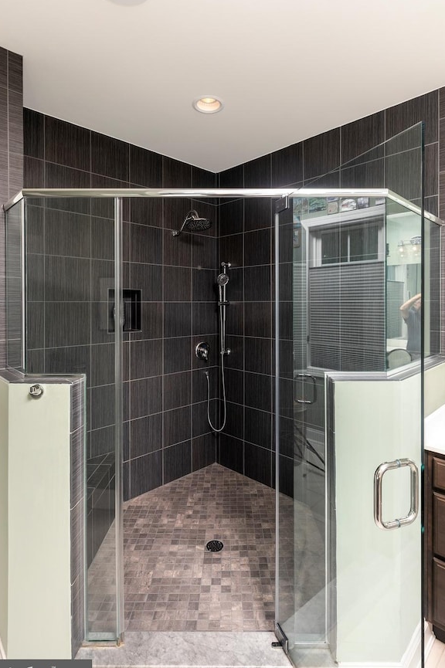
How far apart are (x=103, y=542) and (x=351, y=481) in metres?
1.03

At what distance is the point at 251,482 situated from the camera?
10.2 ft

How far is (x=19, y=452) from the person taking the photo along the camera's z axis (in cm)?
146

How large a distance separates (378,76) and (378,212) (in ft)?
4.37

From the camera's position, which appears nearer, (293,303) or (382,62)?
(293,303)

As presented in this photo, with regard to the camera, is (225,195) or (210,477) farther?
(210,477)

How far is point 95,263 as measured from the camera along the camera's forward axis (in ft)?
4.91

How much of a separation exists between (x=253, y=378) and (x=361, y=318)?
6.53 feet

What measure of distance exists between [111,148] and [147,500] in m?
2.49

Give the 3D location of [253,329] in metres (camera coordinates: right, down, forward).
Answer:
(0.25, -0.04, 3.10)

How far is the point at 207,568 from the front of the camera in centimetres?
204

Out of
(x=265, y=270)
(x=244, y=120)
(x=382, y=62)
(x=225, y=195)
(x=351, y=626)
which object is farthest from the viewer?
(x=265, y=270)

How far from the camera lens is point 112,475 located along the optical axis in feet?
5.21

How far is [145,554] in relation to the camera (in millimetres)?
2167

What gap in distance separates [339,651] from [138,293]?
215 cm

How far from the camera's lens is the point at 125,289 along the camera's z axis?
78.9 inches

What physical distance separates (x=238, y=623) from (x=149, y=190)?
1832mm

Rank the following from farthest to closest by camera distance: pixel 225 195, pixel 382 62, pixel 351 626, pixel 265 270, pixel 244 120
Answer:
pixel 265 270 → pixel 244 120 → pixel 382 62 → pixel 225 195 → pixel 351 626

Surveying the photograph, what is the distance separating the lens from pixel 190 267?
3.14 metres

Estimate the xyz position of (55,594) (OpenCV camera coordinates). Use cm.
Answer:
(-62, 97, 145)

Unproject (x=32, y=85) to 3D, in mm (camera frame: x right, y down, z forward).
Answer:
(-988, -1292, 1988)

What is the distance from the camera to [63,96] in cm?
210

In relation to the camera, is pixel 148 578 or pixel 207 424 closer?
pixel 148 578
